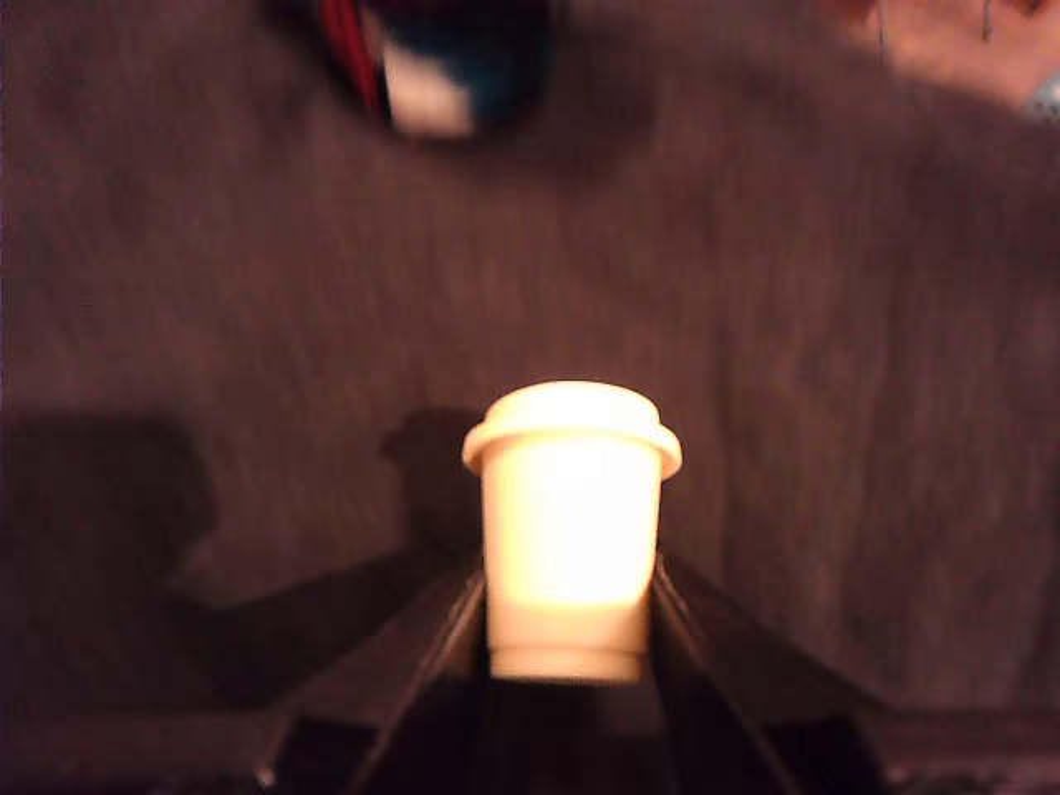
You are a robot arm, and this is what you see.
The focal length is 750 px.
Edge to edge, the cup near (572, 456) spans 0.027m.
